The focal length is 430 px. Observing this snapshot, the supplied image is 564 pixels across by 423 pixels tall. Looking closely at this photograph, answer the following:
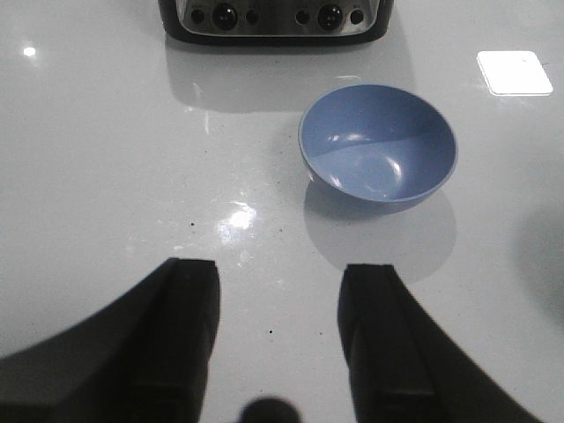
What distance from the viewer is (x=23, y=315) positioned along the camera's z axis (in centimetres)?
32.9

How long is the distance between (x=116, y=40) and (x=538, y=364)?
0.529 metres

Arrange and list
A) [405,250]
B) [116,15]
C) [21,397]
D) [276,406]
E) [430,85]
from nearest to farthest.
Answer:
[21,397]
[276,406]
[405,250]
[430,85]
[116,15]

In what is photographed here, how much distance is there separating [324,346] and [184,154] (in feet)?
0.725

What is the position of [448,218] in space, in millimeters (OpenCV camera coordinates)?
(148, 24, 388)

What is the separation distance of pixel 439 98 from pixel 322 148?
15.9 cm

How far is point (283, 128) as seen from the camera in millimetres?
444

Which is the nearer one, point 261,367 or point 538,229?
point 261,367

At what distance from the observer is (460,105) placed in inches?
18.48

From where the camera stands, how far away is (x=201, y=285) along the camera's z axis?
10.4cm

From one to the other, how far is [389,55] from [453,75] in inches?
2.96

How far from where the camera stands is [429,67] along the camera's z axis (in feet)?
1.648

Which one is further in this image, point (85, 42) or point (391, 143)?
point (85, 42)

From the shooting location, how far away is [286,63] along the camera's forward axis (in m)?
0.500

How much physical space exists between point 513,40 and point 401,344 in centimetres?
56.4

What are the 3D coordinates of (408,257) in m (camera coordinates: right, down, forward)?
(0.106, 0.055, 0.364)

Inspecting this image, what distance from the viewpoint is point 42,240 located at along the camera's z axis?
366 mm

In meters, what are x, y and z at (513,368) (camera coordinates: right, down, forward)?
(0.167, 0.128, 0.316)

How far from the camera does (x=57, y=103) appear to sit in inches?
17.97

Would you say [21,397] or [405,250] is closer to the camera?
[21,397]

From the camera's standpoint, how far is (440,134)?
1.259 ft

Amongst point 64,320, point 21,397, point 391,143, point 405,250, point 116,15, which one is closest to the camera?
point 21,397

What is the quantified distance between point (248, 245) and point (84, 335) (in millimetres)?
288
